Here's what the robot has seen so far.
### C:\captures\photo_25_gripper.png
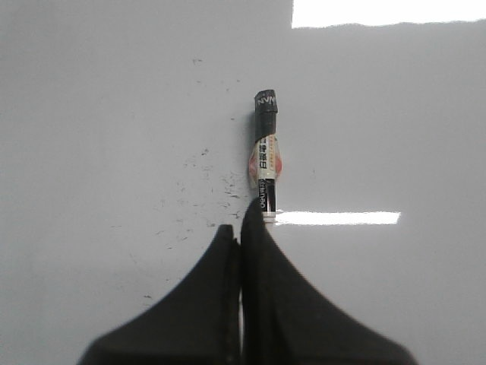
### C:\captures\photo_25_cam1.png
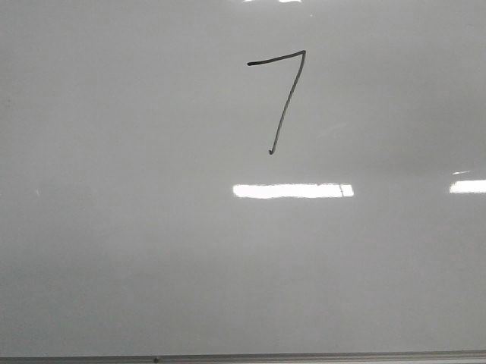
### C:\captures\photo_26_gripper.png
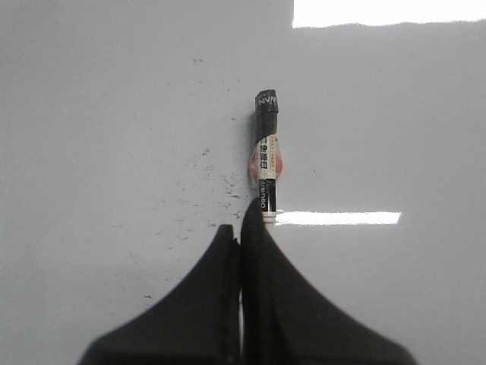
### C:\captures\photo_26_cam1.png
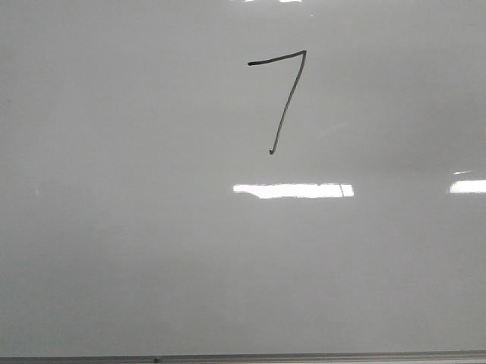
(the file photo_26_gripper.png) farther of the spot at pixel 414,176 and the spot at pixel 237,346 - The spot at pixel 414,176
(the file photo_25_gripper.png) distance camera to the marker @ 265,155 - 31.8 cm
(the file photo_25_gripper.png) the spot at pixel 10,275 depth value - 32.8 cm
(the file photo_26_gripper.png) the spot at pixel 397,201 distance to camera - 33.5 cm
